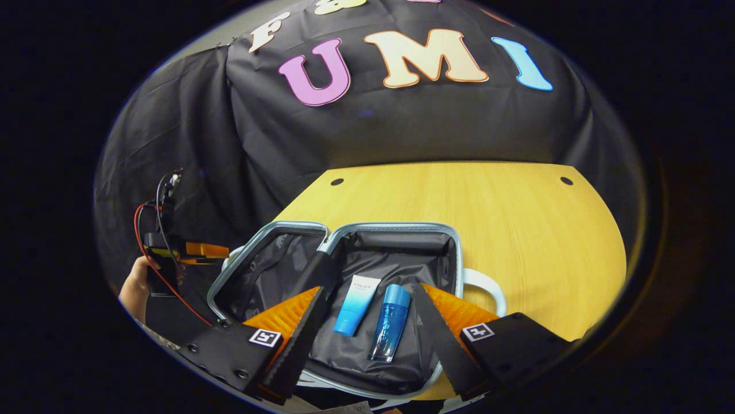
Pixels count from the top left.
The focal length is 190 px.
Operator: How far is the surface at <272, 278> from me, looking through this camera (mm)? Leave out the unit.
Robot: 319
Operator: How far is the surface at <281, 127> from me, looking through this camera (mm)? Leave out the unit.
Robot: 673
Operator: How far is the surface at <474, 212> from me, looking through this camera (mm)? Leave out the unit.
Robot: 390
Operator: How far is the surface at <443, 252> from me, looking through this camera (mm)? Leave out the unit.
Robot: 285
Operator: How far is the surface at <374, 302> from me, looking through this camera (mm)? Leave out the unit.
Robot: 265
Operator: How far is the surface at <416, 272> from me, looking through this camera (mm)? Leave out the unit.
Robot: 283
